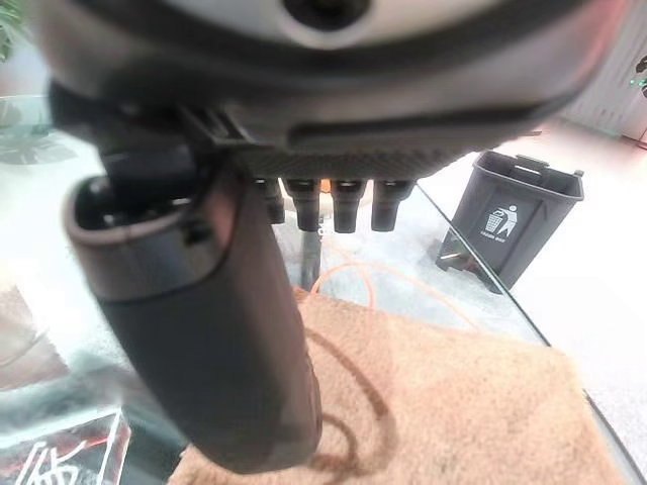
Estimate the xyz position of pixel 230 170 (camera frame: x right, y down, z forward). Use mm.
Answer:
(-19, -17, 63)

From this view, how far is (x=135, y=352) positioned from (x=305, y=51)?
0.214ft

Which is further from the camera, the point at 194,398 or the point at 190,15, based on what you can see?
the point at 194,398

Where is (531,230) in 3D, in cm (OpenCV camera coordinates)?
(58.3, -5.7, 84.8)

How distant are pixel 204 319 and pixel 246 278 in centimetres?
1.2

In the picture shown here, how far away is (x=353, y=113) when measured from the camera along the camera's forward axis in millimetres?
53

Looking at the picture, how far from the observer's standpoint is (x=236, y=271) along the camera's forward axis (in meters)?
0.065

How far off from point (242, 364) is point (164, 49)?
0.208 feet

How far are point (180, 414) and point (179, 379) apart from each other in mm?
11

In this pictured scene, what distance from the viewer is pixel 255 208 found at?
70mm

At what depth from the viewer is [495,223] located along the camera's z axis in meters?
0.876

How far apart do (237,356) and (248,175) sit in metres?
0.042

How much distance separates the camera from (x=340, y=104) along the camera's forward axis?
52 mm

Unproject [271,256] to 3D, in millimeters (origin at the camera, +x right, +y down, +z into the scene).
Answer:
(-12, 1, 75)

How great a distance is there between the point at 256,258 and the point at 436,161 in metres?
0.046

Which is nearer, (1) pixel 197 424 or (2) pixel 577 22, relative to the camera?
(2) pixel 577 22

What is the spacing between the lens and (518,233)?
2.831ft

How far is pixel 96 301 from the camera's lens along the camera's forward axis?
6.0 cm

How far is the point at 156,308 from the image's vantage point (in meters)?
0.060

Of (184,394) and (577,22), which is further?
(184,394)

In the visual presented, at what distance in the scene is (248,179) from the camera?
68mm
